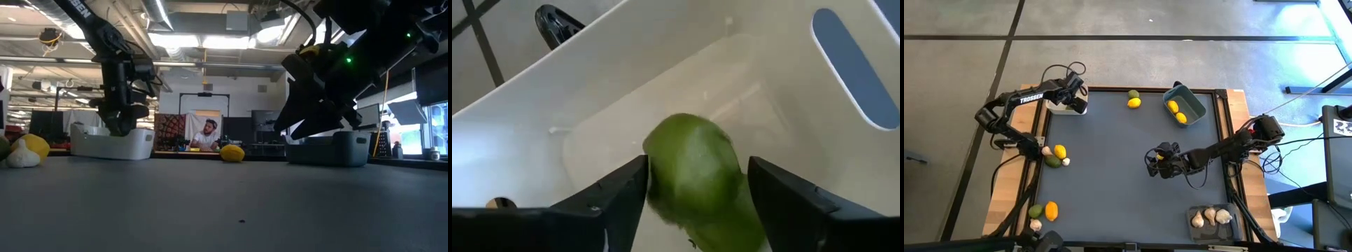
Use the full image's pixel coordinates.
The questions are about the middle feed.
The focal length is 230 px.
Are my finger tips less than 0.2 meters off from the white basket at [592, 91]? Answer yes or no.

yes

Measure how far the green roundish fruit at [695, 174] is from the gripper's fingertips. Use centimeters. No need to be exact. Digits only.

1

